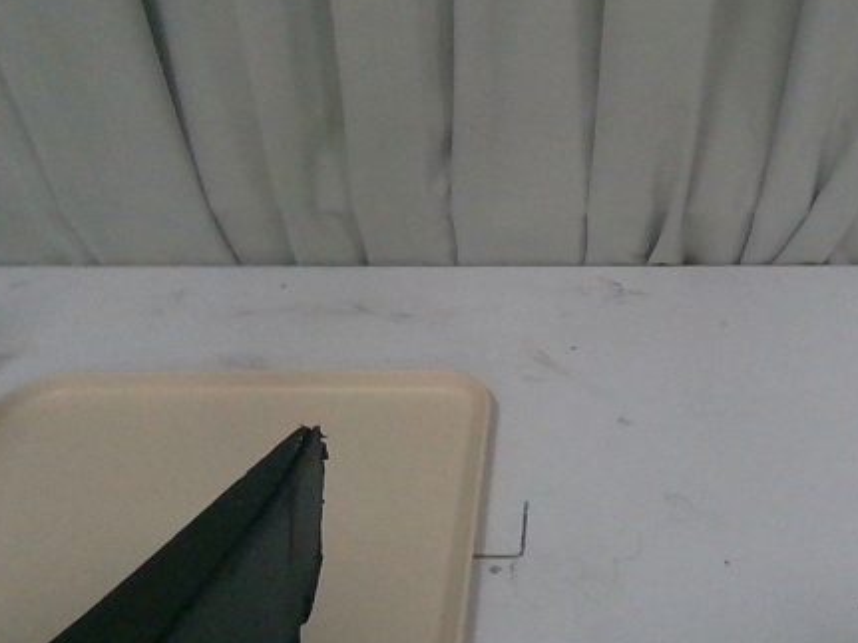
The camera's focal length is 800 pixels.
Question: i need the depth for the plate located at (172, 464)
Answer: 453 millimeters

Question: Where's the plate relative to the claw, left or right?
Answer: Left

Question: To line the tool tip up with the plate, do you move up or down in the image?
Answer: Down

